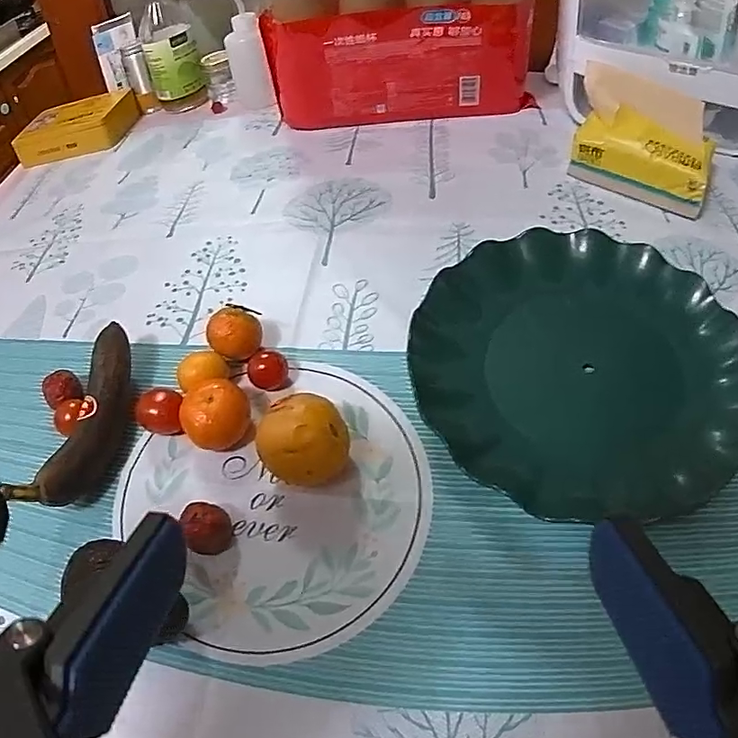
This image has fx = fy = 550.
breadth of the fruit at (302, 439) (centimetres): 5.4
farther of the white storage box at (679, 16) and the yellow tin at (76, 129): yellow tin
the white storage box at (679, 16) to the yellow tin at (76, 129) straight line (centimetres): 74.2
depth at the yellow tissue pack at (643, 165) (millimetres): 435
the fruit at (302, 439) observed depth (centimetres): 28.8
